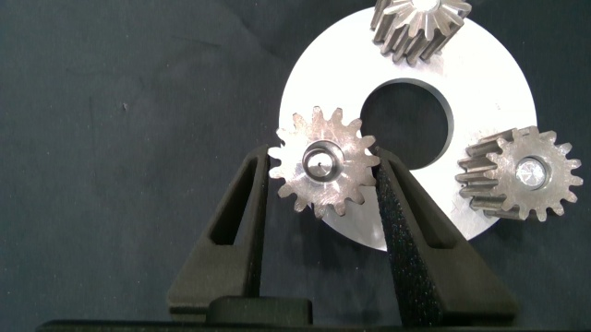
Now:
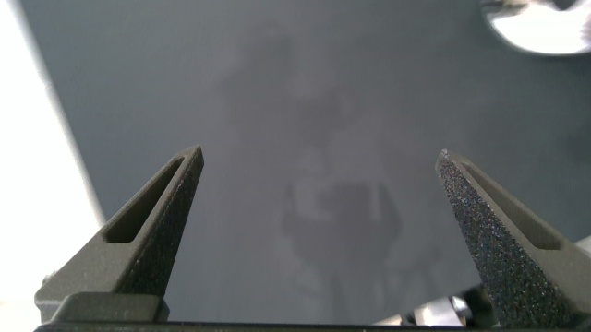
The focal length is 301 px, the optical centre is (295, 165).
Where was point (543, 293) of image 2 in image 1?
on the gripper
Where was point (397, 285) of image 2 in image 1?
out of view
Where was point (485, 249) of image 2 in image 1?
on the gripper
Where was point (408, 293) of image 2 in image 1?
out of view
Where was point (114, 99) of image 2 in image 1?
out of view
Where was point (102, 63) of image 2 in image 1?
out of view
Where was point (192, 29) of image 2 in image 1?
out of view
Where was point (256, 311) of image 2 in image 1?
out of view
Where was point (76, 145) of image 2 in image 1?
out of view
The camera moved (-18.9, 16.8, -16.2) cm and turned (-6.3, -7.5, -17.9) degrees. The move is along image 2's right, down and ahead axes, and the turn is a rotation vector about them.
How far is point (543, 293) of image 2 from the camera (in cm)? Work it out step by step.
Match in image 1: it moves with the camera, so can't triangulate
Depth ≈ 6.9 cm
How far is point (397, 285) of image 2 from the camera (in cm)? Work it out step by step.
Match in image 1: out of view, so can't triangulate
Depth ≈ 34.4 cm
